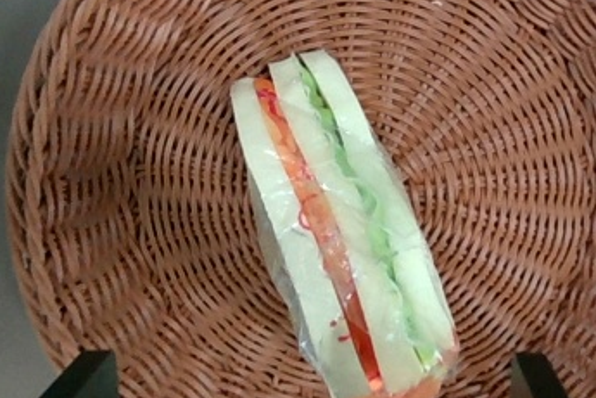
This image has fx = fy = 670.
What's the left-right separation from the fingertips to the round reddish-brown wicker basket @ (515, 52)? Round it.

I'd say 8cm to the right.

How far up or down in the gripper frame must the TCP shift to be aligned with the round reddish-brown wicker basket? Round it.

Looks like 7cm up.

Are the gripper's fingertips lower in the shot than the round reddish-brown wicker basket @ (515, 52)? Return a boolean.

True.

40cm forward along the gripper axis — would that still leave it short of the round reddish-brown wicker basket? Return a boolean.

false

